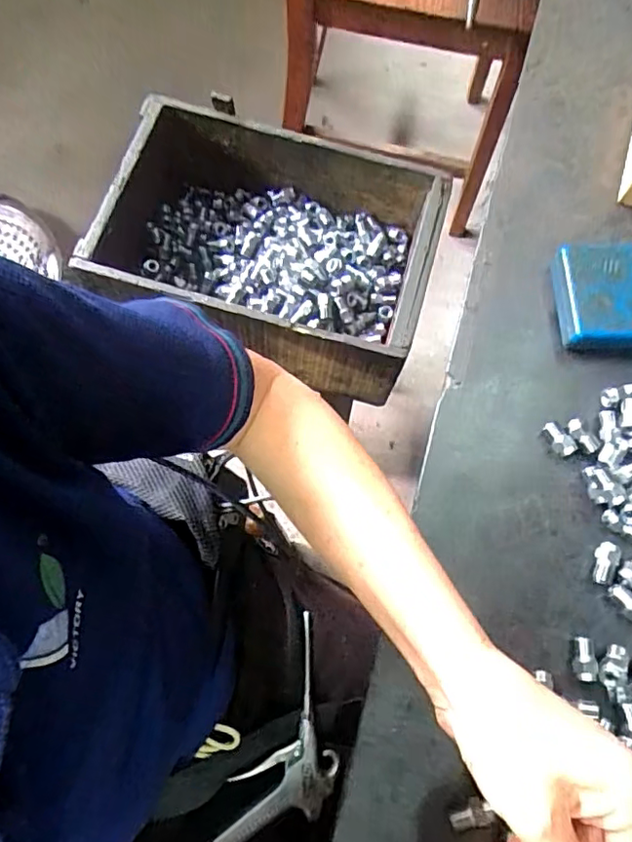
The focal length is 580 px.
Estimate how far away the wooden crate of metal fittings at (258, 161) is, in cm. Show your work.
Endpoints: (117, 170), (420, 316)
Real size: about 38.4 cm
Apparent size = sqrt((420 - 117)^2 + (316 - 170)^2) = 336 px
Distance = focal length * real size / apparent size = 580 * 38.4 / 336 = 66.3 cm
